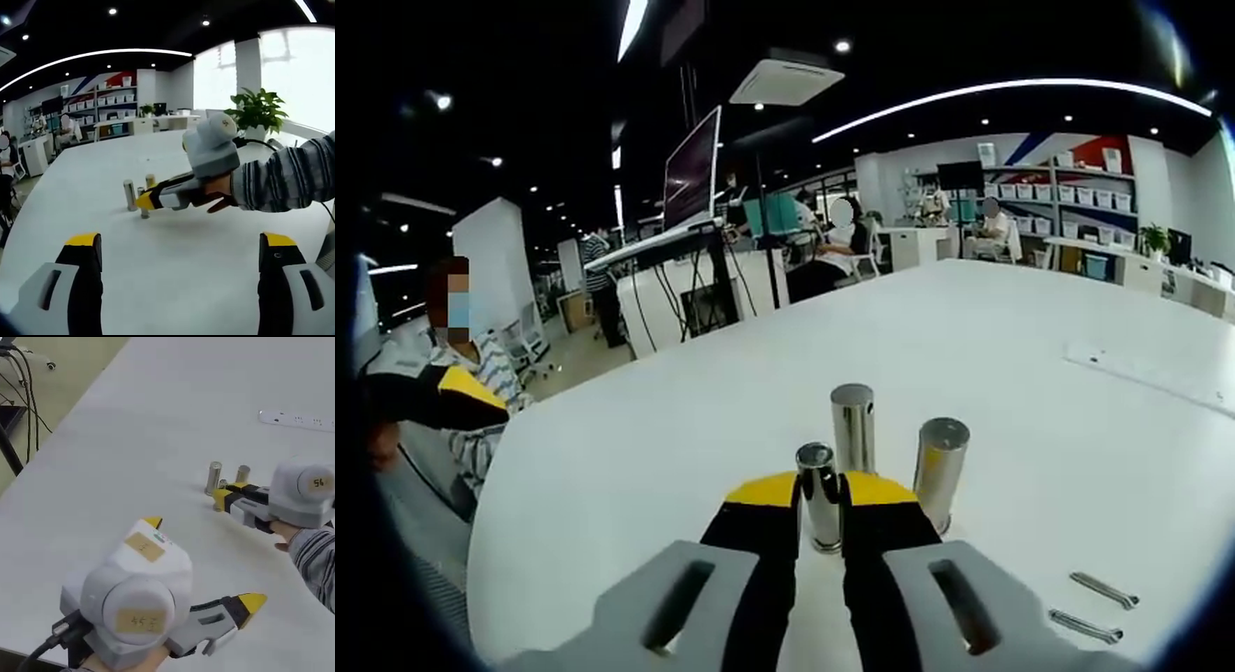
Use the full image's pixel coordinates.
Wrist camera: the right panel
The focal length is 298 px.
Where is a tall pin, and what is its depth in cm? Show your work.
Pixel: (851, 422)
Opposite edges: (834, 428), (873, 428)
Span in pixels = 873 − 834 = 39 px
Physical span ≈ 1.8 cm
Depth = focal length × physical span / span in pixels = 298 × 1.8 / 39 = 13.8 cm
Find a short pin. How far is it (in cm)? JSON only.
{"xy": [818, 502], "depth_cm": 10.6}
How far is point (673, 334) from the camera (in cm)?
182.2
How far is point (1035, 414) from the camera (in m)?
0.170
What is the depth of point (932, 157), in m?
4.342
